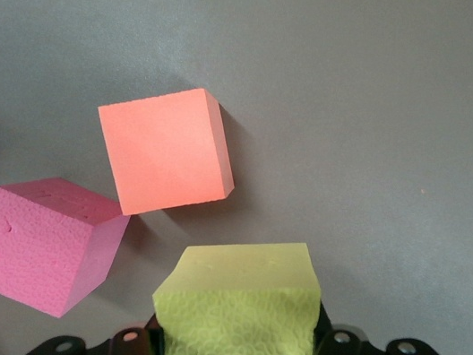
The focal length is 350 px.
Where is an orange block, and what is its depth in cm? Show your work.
Position in the image: (167, 147)
Edges: (156, 97), (176, 205)
Apparent size = √((176 - 156)² + (205 - 97)²) = 110 px
Physical size ≈ 6.0 cm
Distance from the camera = focal length × physical size / apparent size = 350 × 6.0 / 110 = 19.1 cm
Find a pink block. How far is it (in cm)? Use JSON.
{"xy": [51, 234], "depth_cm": 19.6}
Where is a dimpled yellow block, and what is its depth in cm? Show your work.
Position in the image: (236, 307)
Edges: (160, 324), (317, 319)
Apparent size = √((317 - 160)² + (324 - 319)²) = 157 px
Physical size ≈ 5.7 cm
Distance from the camera = focal length × physical size / apparent size = 350 × 5.7 / 157 = 12.7 cm
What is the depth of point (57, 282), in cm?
19.8
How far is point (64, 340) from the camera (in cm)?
11.0
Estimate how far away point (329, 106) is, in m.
0.247
